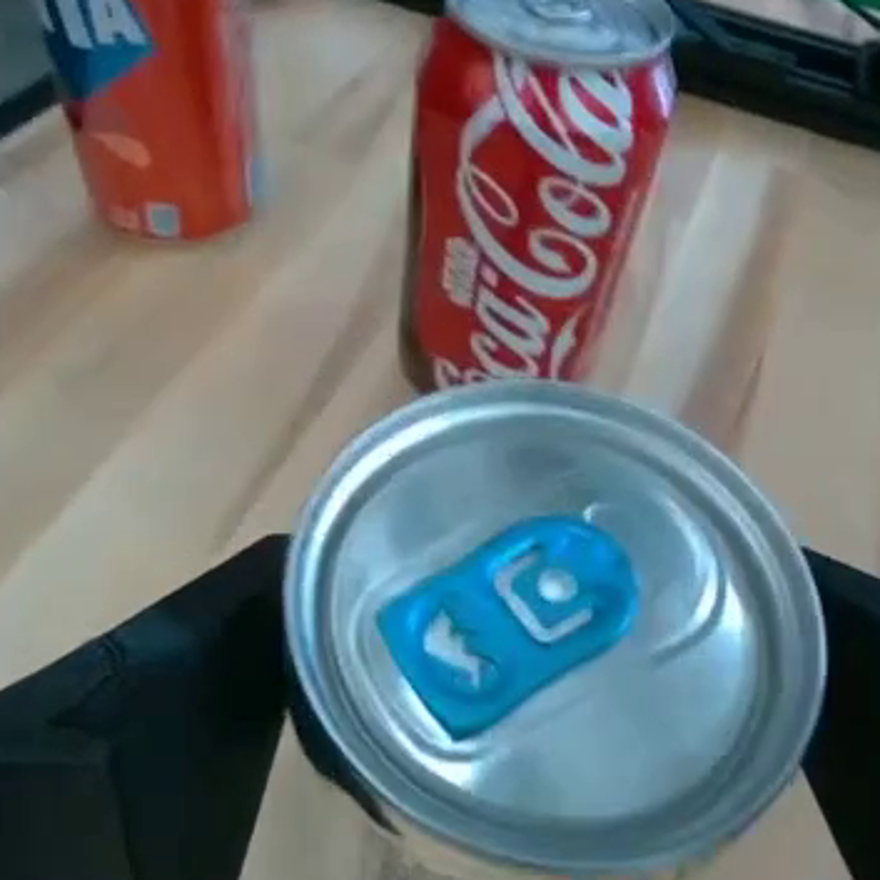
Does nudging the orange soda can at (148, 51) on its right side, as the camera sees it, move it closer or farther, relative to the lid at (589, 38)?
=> farther
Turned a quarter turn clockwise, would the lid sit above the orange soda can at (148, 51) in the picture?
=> no
